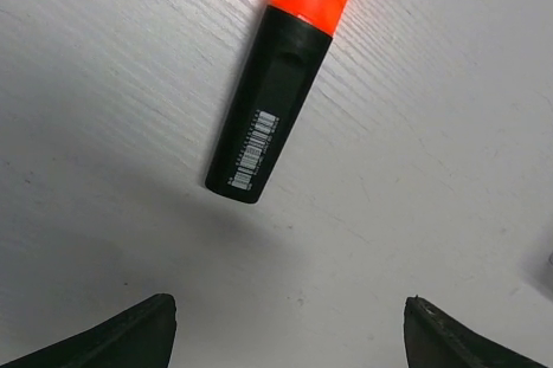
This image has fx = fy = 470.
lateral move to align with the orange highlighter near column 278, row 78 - 0.5 cm left
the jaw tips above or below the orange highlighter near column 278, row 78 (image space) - below
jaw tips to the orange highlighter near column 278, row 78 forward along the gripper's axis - 7.9 cm
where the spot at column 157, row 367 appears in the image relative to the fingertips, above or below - below
